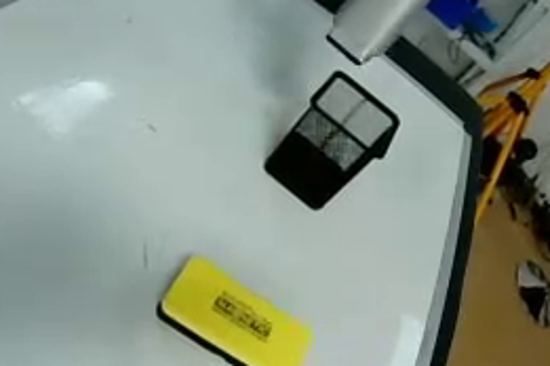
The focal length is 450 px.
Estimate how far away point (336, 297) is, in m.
0.391
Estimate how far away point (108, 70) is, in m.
0.405
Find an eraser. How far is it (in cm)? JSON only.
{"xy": [234, 320], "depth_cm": 30.5}
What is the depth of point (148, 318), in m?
0.300
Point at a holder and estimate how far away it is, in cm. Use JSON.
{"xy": [331, 144], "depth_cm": 38.1}
